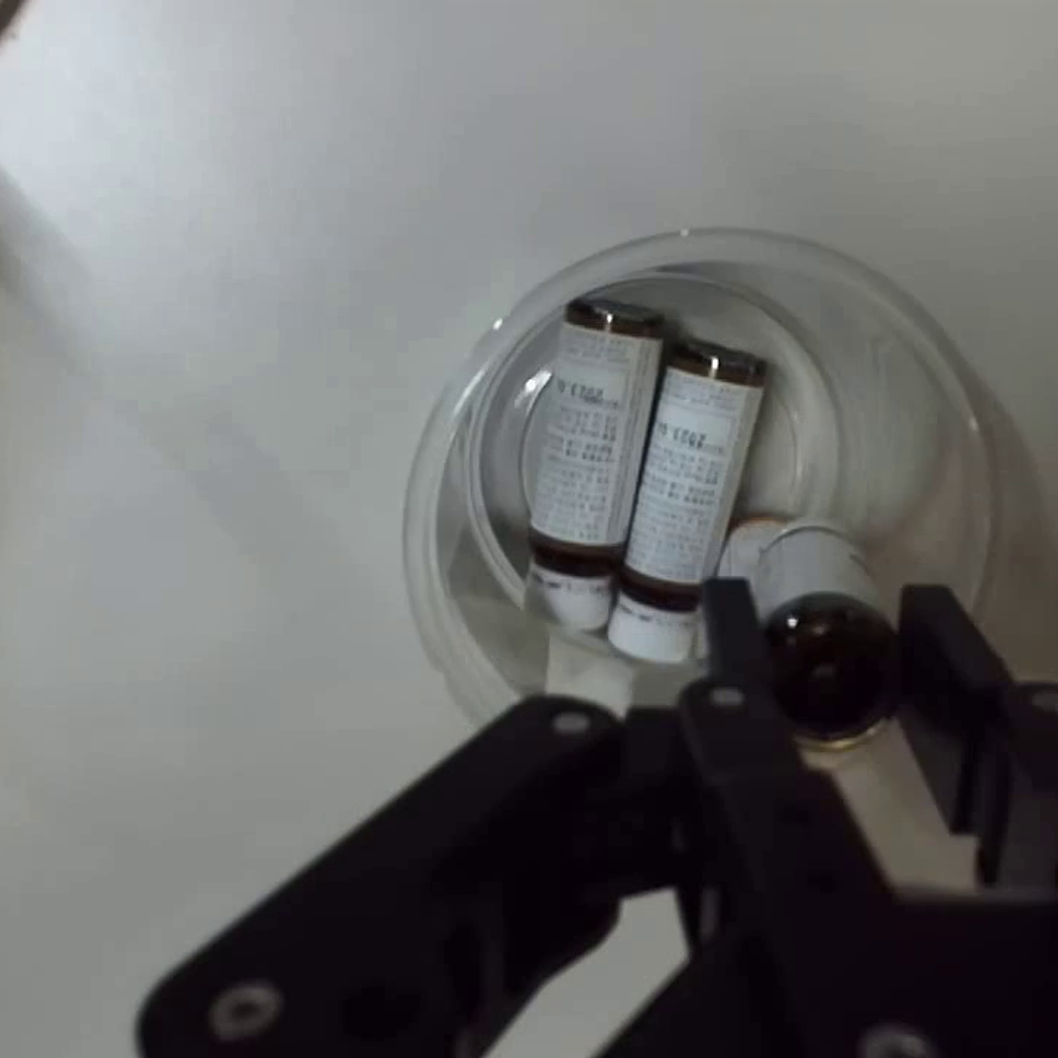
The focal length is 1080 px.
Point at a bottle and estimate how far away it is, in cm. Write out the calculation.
Location: (603, 379)
Edge pixels: (554, 620), (616, 303)
Size in pixels = √((616 - 554)² + (620 - 303)²) = 323 px
Actual size ≈ 8.2 cm
Depth = focal length · actual size / size in pixels = 1080 · 8.2 / 323 = 27.4 cm
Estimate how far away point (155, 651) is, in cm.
27.9
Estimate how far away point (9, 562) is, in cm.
26.8
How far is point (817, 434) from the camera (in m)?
0.277
